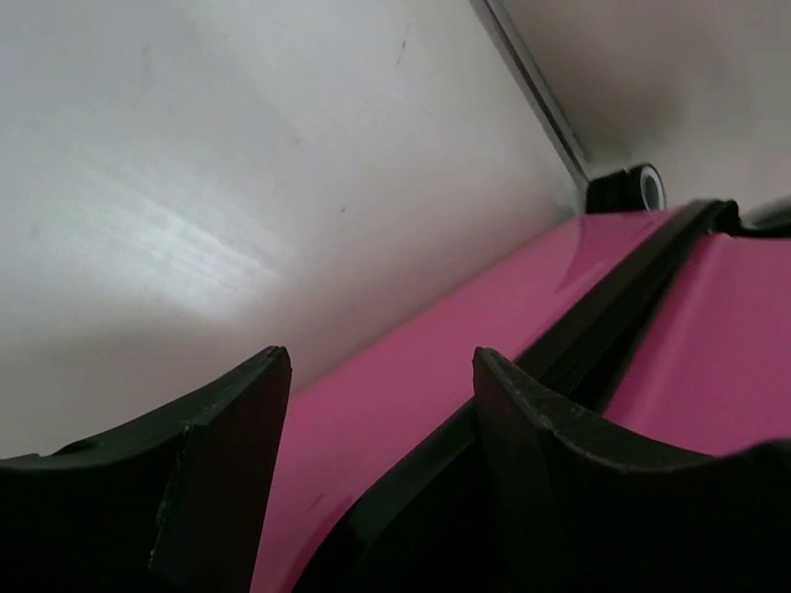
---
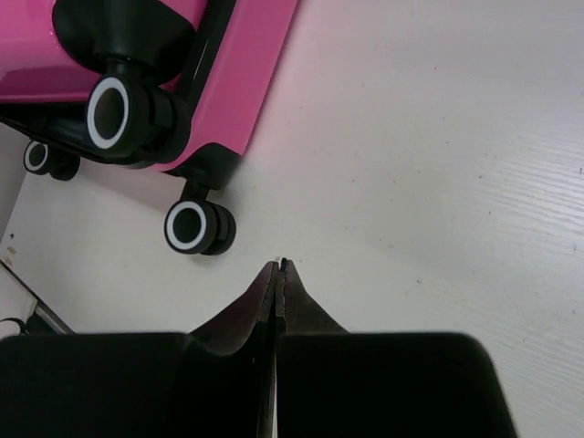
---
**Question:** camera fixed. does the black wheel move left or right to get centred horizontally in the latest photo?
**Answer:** right

